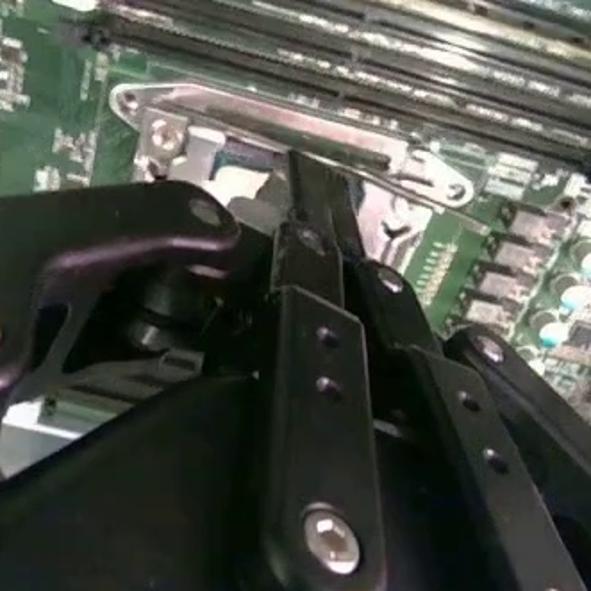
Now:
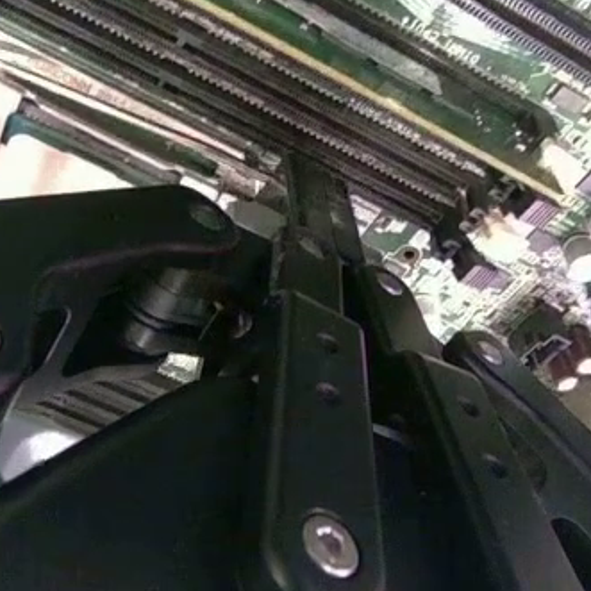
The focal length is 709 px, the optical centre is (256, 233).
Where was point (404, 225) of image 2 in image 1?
[558, 176]
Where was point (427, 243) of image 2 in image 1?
[583, 187]
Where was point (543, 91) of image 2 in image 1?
out of view
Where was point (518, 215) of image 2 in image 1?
out of view
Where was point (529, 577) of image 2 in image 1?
on the gripper
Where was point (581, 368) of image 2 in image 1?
out of view
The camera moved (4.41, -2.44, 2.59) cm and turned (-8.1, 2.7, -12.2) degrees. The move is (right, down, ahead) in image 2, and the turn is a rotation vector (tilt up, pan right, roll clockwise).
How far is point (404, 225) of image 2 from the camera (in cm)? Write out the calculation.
Match in image 1: (558, 176)
Lens distortion: small
Without the rotation = (558, 176) rotated by (8.1, -2.7, 12.2) degrees = (539, 138)
Disparity in x = 539 - 404 = 135 px
Pixels from centre = 539 - 256 = 283 px
Depth = (focal length * move right - pixels from centre * move ahead) / disparity = (709 * 4.41 - 283 * 2.59) / 135 = (3126.69 - 732.97) / 135 = 2393.72 / 135 = 17.7 cm
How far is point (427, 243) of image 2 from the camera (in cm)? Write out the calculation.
Match in image 1: (583, 187)
Lens distortion: small
Without the rotation = (583, 187) rotated by (8.1, -2.7, 12.2) degrees = (560, 154)
Disparity in x = 560 - 427 = 133 px
Pixels from centre = 560 - 256 = 304 px
Depth = (focal length * move right - pixels from centre * move ahead) / disparity = (709 * 4.41 - 304 * 2.59) / 133 = (3126.69 - 787.36) / 133 = 2339.33 / 133 = 17.6 cm
